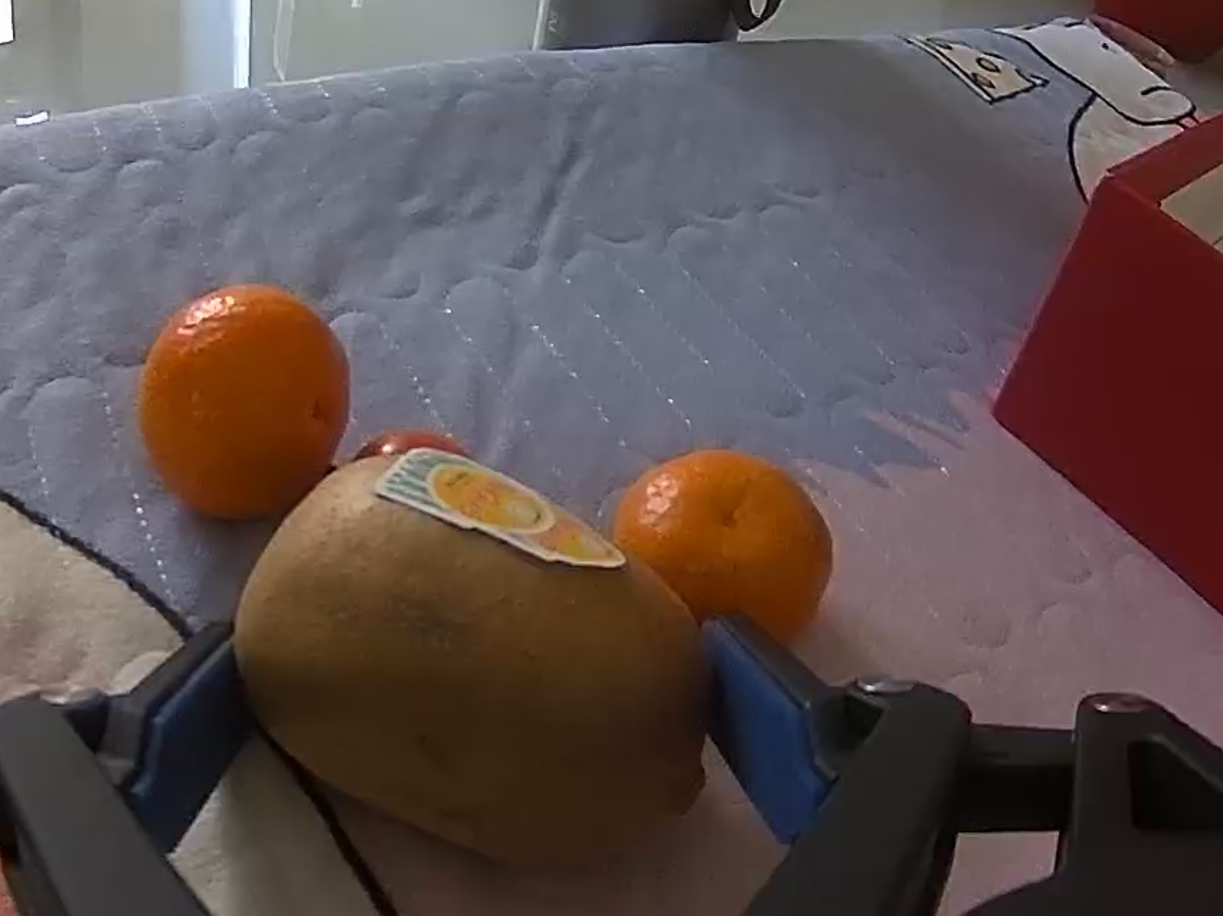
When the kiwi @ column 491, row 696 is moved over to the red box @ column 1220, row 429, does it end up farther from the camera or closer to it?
Farther.
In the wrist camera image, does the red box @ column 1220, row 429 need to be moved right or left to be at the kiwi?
Left.
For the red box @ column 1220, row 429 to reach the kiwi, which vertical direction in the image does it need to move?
Down.
